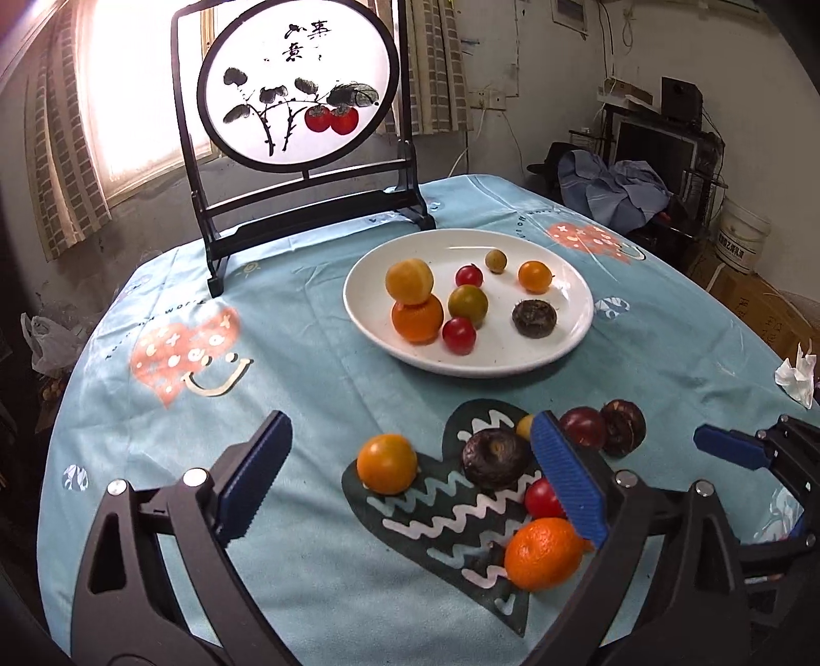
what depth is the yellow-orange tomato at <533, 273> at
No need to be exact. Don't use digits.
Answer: three hundred twenty-seven millimetres
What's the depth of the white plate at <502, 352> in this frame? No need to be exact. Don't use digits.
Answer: two hundred seventy-one millimetres
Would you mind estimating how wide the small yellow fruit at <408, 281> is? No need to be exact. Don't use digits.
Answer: thirty-nine millimetres
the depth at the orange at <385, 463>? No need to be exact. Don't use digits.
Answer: one hundred seventy-six millimetres
